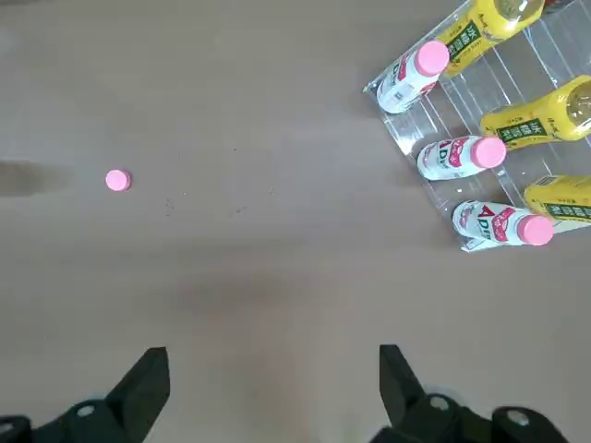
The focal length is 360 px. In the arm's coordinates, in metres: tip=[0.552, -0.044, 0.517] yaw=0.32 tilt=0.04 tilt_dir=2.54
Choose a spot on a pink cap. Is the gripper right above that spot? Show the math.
Pink cap: pixel (431, 59)
Where the gripper would land: (299, 228)
Gap right in the image ≈ 0.171 m
Gap up in the image ≈ 0.232 m
Image right, in the arm's axes = (cos(yaw), sin(yaw)) = (cos(0.32), sin(0.32)) = (0.949, 0.315)
Image up, in the arm's axes = (-sin(yaw), cos(yaw)) = (-0.315, 0.949)
Move = gap right × image right + gap up × image up = 0.171 × (0.949, 0.315) + 0.232 × (-0.315, 0.949) = (0.089, 0.274) m
New position = tip + move = (0.552, -0.044) + (0.089, 0.274) = (0.641, 0.230) m
Length of the move = √(0.089² + 0.274²) = 0.288 m
Lined up (within 0.02 m)? 0.288 ≥ 0.02, so no
